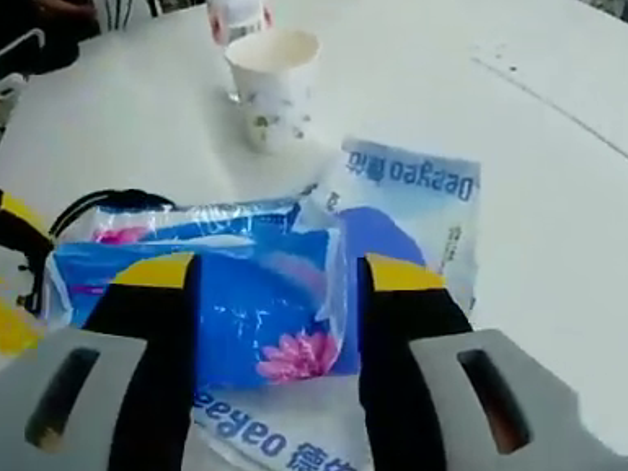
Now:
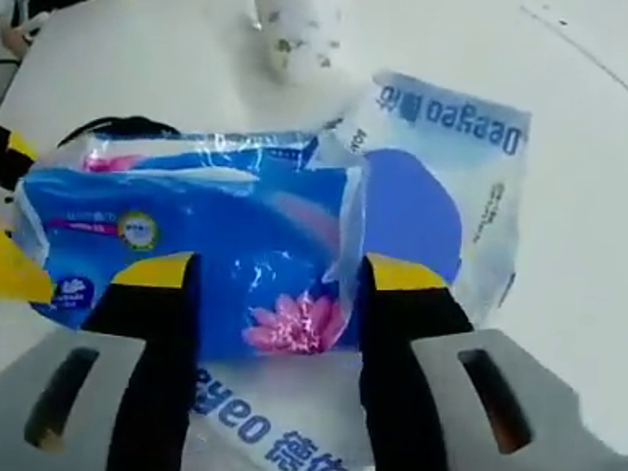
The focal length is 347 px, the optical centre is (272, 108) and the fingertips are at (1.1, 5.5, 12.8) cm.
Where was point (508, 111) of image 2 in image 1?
[460, 164]
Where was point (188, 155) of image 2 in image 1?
[188, 225]
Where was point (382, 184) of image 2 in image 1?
[357, 237]
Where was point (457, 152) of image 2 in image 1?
[418, 203]
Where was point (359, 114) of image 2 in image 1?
[332, 179]
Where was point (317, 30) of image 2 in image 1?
[291, 107]
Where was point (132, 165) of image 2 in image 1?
[140, 236]
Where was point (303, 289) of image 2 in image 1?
[300, 328]
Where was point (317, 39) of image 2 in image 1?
[291, 115]
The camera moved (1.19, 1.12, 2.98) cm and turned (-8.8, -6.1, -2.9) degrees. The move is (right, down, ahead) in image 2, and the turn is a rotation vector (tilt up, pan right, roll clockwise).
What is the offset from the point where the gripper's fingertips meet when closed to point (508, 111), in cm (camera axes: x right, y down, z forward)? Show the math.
Match in image 1: (460, 164)
Lens distortion: too large to triangulate
Estimated depth ≈ 15.8 cm
Right of the camera ≈ 12.9 cm
Down from the camera ≈ 0.2 cm
Offset = (right, down, depth) − fingertips = (12.9, 0.2, 15.8) − (1.1, 5.5, 12.8) = (11.8, -5.3, 3.0) cm
Between the fingers? no
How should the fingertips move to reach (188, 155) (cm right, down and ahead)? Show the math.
Match in image 1: (188, 225)
Lens distortion: too large to triangulate
Estimated depth ≈ 15.9 cm
Right of the camera ≈ -4.0 cm
Down from the camera ≈ 2.2 cm
Offset = (right, down, depth) − fingertips = (-4.0, 2.2, 15.9) − (1.1, 5.5, 12.8) = (-5.1, -3.3, 3.1) cm
Between the fingers? no
